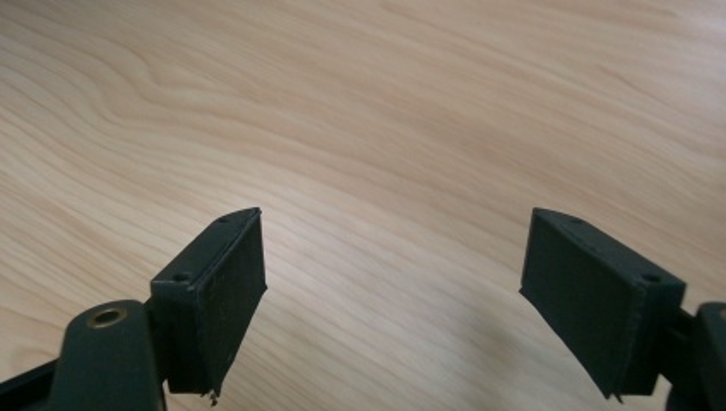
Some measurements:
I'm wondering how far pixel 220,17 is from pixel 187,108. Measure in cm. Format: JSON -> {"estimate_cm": 6.9}
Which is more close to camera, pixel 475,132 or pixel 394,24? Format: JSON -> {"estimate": "pixel 475,132"}
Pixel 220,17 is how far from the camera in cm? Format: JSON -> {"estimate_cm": 21.2}
